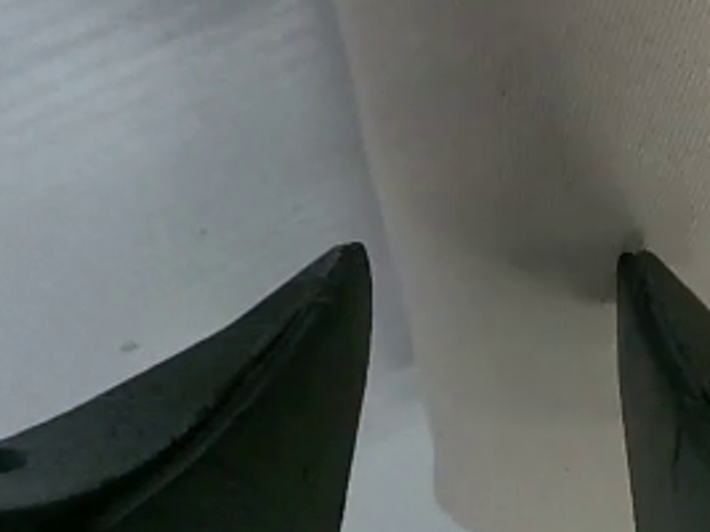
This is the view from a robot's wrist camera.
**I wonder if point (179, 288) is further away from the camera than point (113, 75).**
Yep

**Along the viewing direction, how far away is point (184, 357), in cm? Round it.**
11

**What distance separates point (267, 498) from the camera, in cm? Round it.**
10

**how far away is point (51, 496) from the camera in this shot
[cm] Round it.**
7

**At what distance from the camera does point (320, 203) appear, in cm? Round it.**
21

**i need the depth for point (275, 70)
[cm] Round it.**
19

